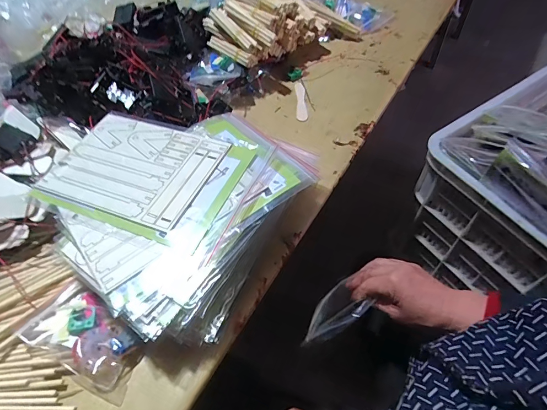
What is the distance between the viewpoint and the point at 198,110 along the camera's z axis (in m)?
0.509

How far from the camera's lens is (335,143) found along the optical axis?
51.7 centimetres

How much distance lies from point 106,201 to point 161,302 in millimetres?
128

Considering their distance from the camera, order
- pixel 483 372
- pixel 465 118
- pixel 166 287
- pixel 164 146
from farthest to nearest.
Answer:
pixel 465 118
pixel 164 146
pixel 166 287
pixel 483 372

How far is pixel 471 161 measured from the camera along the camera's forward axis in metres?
0.596

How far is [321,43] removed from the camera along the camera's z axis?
66.2 cm

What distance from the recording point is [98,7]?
2.209ft

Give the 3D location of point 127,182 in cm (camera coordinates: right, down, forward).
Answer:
(-15.5, -2.4, 38.7)

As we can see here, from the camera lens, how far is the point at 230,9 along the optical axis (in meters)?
0.563

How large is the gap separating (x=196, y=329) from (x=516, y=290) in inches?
21.85

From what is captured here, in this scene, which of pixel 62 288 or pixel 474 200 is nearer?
pixel 62 288

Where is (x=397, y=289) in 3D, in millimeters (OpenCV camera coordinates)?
(149, 101, 438)

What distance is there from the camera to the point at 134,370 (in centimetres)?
35.1

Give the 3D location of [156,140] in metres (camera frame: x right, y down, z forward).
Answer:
(-0.136, -0.075, 0.425)

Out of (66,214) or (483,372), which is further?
(66,214)

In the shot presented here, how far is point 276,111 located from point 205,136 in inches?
6.92

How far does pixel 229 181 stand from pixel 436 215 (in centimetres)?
47.4

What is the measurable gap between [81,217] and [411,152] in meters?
1.174

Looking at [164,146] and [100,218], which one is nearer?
[100,218]

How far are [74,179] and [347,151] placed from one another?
1.120 feet

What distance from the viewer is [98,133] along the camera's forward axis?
442 millimetres

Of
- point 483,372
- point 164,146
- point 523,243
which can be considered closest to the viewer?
point 483,372

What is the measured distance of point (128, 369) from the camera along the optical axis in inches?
13.83
